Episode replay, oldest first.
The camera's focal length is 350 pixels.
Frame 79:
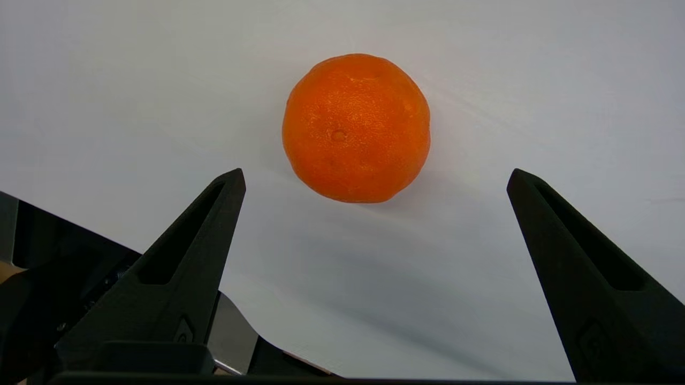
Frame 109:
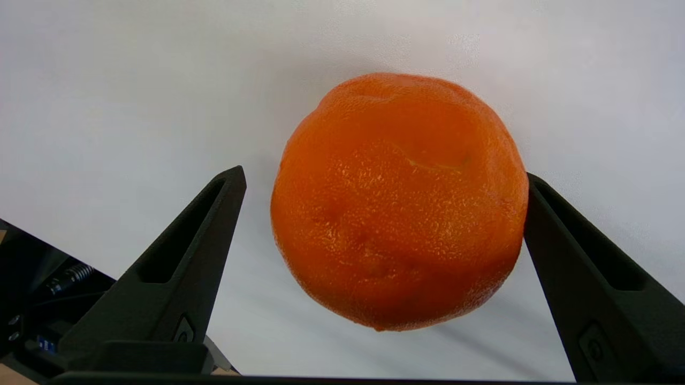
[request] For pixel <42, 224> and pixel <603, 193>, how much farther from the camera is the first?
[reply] 2.0 inches
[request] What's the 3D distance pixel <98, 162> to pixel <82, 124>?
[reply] 0.8 inches
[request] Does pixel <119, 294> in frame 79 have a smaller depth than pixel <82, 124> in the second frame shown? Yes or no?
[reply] yes
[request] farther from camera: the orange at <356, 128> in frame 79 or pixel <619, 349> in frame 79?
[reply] the orange at <356, 128> in frame 79
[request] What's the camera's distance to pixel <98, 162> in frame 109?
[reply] 6.8 inches
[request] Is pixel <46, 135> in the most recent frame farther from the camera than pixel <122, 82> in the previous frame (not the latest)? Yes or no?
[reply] no
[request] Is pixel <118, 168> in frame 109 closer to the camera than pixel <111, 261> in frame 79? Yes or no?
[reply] yes
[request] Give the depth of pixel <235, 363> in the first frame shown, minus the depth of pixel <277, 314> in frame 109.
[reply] 4.4 inches
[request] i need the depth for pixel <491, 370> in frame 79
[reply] 9.4 inches
